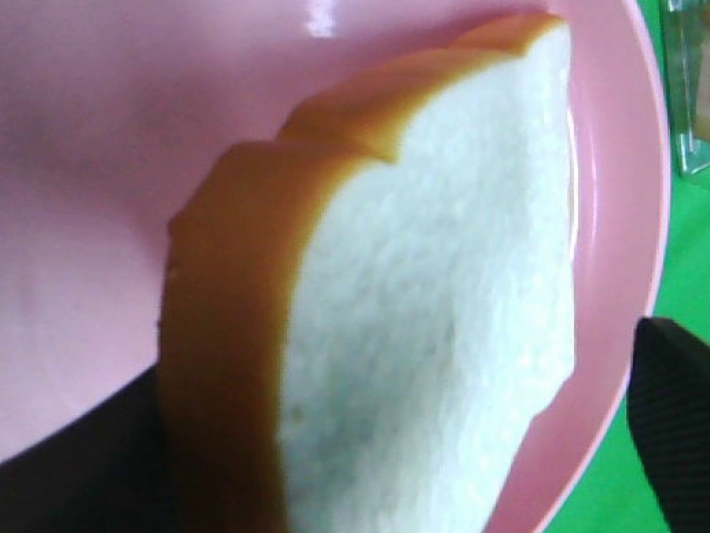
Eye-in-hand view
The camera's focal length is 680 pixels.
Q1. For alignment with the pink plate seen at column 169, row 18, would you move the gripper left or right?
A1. Left, no doubt.

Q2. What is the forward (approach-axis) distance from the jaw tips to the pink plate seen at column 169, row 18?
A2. I'd say 40 mm.

